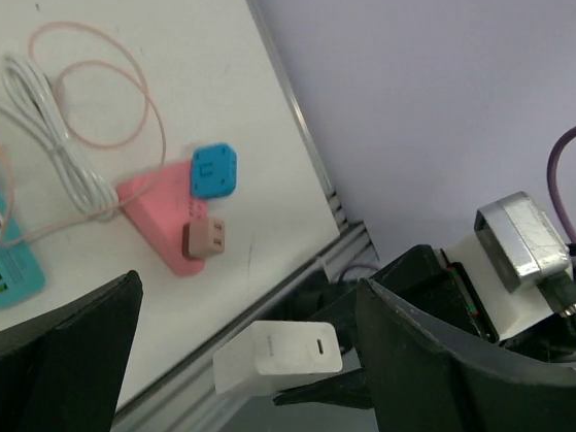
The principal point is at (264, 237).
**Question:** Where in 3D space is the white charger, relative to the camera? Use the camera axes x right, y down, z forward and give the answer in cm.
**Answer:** [0.5, 6.1, 20.6]

